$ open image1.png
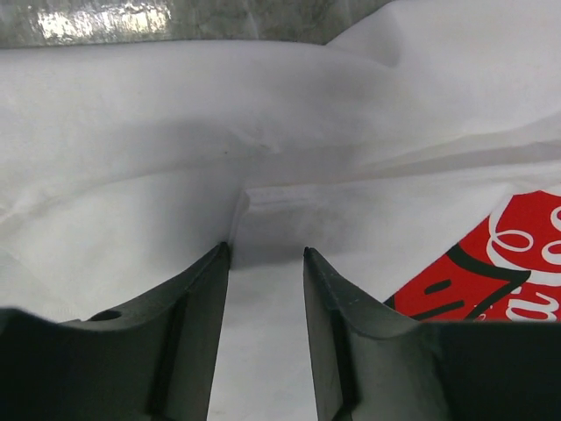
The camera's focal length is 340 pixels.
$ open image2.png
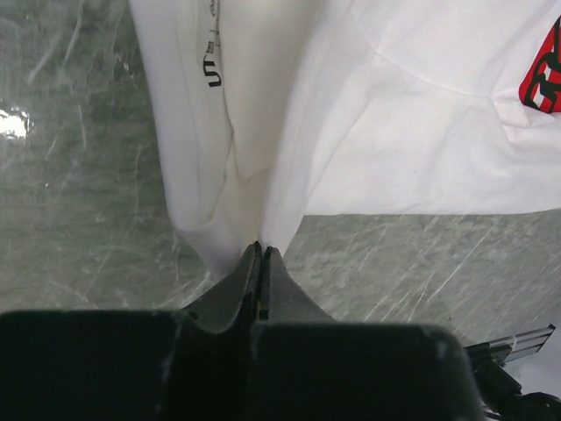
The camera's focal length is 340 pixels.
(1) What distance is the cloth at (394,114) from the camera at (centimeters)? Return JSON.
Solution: {"value_cm": 22.8}
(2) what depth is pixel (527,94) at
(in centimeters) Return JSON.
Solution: {"value_cm": 27.6}
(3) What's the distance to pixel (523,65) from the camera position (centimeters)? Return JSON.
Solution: {"value_cm": 25.9}
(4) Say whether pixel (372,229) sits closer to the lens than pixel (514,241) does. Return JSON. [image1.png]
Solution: {"value": true}
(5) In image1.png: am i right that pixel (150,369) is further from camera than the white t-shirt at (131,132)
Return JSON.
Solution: {"value": false}
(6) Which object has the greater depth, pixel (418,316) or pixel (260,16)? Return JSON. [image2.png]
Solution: {"value": "pixel (418,316)"}
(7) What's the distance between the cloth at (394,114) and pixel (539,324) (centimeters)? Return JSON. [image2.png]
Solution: {"value_cm": 67.8}
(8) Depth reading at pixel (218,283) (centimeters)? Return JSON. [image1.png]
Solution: {"value_cm": 12.2}
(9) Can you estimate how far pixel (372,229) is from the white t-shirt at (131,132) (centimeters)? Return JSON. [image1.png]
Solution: {"value_cm": 10.1}
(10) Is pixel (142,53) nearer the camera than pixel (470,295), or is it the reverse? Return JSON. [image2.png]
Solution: {"value": "pixel (142,53)"}
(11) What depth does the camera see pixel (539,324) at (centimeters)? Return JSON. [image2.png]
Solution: {"value_cm": 66.5}
